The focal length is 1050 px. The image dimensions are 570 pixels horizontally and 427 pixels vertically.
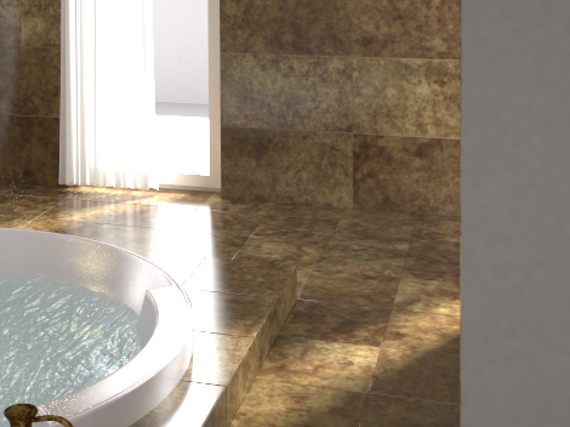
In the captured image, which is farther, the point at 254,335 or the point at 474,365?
the point at 254,335

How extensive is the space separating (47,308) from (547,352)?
2722 mm

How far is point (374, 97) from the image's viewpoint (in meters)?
4.93

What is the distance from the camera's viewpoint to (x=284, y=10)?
490 centimetres

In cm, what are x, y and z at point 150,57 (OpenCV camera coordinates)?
(-65, -74, 509)

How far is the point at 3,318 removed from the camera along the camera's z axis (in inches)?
138

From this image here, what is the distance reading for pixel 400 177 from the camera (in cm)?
501

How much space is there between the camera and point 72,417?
2602mm

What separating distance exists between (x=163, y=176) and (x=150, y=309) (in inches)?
82.4

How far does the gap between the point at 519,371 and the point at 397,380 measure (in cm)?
229

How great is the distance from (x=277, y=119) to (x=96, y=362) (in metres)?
2.09

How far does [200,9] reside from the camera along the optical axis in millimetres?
7616

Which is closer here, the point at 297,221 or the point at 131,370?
the point at 131,370

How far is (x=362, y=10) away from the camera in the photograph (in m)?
4.83

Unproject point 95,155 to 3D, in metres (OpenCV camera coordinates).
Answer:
(-0.94, -0.27, 5.23)

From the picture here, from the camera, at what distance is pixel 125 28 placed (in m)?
5.05

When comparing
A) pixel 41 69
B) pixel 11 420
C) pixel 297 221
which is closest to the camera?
pixel 11 420

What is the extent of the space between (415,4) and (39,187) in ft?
6.90

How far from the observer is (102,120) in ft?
17.0

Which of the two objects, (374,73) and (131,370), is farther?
(374,73)

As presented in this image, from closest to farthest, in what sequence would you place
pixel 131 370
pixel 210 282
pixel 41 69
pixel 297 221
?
pixel 131 370, pixel 210 282, pixel 297 221, pixel 41 69

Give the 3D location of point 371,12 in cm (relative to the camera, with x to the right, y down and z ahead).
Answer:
(41, -91, 482)

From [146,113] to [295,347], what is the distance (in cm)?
192
